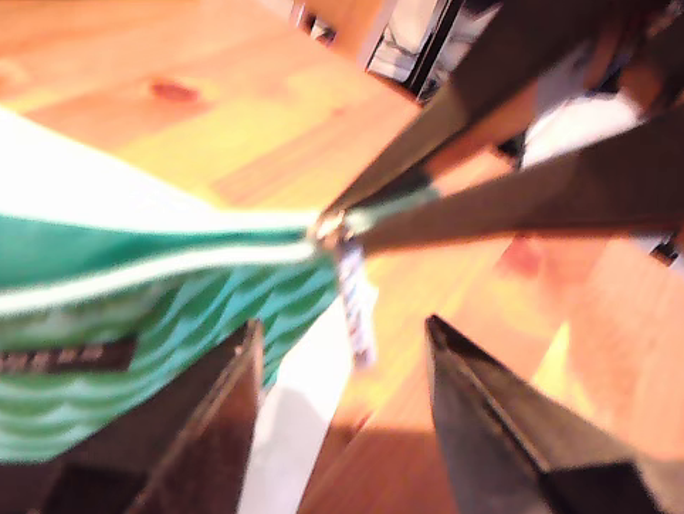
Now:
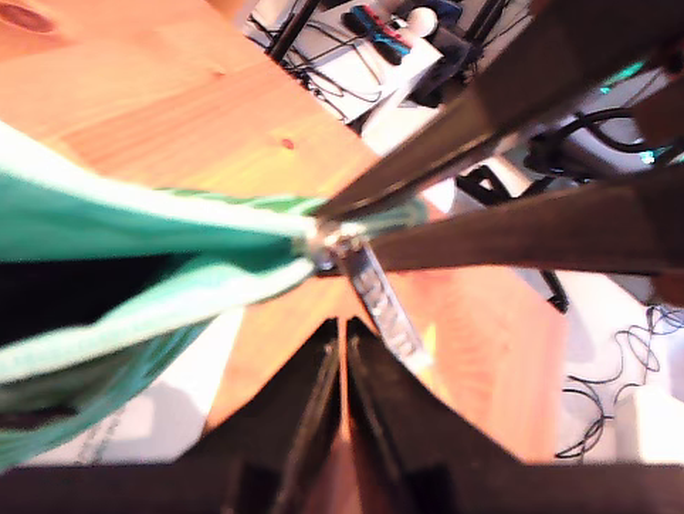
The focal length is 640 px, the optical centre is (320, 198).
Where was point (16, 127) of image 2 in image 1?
[172, 182]
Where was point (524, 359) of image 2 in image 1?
[676, 353]
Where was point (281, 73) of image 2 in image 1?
[400, 99]
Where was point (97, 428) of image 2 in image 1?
hidden
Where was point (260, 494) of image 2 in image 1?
on the gripper
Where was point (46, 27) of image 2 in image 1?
[191, 97]
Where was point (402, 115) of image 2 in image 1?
[569, 113]
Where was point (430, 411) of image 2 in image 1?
on the gripper
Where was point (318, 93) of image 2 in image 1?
hidden
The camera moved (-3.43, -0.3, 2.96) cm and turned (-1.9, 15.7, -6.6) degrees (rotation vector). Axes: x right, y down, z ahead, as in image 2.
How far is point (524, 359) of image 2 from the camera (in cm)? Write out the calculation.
Match in image 1: (676, 353)
Lens distortion: small
With the camera's turn undone = (676, 353) rotated by (1.9, -15.7, 6.6) degrees = (455, 343)
Shift in x = 455 - 524 = -69 px
Pixels from centre = 455 - 320 = 135 px
Depth = (focal length × move right - pixels from centre × move ahead) / shift = (640 × (-3.43) - 135 × 2.96) / (-69) = (-2195.2 - 399.6) / (-69) = -2594.8 / (-69) = 37.6 cm
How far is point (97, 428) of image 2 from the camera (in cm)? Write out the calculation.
Match in image 1: hidden, so can't triangulate
Depth by eye ≈ 19.9 cm
